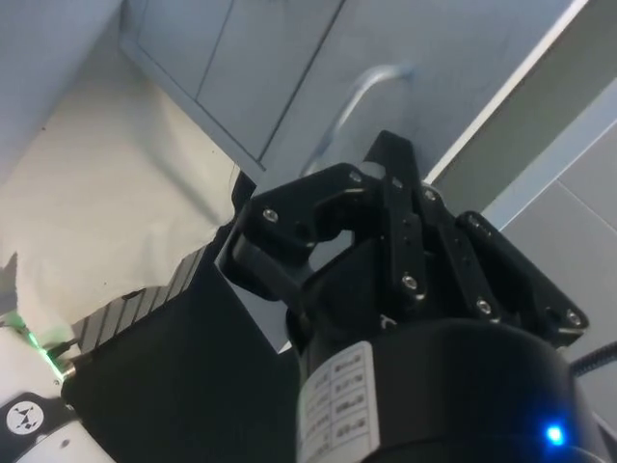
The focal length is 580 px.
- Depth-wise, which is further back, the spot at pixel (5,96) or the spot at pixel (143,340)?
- The spot at pixel (143,340)
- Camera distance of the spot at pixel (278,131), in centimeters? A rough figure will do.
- 46 centimeters
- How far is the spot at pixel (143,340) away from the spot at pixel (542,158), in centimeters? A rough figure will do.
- 96 centimeters
